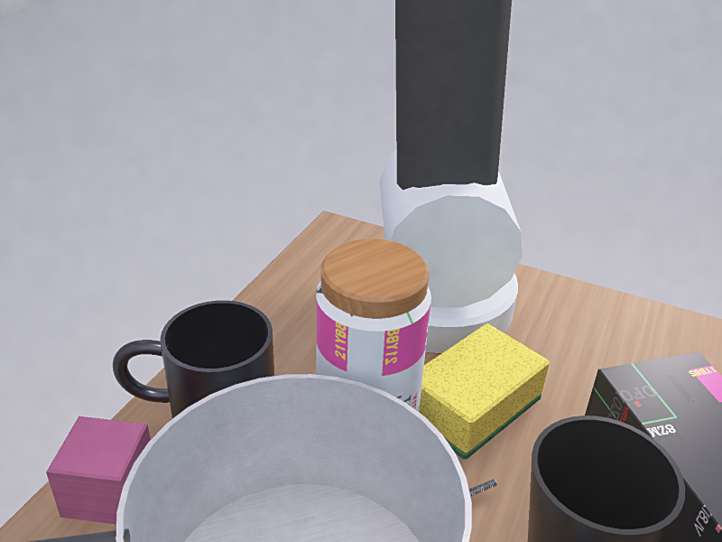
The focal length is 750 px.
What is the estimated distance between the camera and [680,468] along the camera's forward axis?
1.392ft

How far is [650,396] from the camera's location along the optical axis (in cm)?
47.1

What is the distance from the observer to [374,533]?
1.484 ft

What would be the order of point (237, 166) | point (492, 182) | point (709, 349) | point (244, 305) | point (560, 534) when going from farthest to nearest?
1. point (237, 166)
2. point (709, 349)
3. point (492, 182)
4. point (244, 305)
5. point (560, 534)

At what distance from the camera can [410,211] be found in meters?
0.528

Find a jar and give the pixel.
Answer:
(374, 316)

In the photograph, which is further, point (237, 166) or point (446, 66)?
point (237, 166)

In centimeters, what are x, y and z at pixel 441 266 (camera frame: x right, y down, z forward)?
(6.0, -0.4, 55.4)

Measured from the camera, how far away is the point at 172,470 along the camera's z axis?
1.346 feet

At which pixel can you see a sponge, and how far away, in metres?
[480, 387], 0.509 metres

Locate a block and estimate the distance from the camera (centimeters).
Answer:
[95,467], 43.5 centimeters

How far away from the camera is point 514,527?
1.523 feet

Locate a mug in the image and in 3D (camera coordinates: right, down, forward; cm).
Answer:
(202, 347), at (-11.3, 5.5, 53.3)

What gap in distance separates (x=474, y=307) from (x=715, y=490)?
0.738 feet

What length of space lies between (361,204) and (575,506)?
1.607 metres

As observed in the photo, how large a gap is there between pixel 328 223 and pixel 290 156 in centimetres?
152.7

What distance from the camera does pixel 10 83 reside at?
2.626 m

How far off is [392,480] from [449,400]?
2.92 inches

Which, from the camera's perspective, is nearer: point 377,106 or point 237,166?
point 237,166

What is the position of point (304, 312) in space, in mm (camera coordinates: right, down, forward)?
(-48, 35, 632)

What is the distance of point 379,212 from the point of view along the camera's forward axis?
1.986 meters
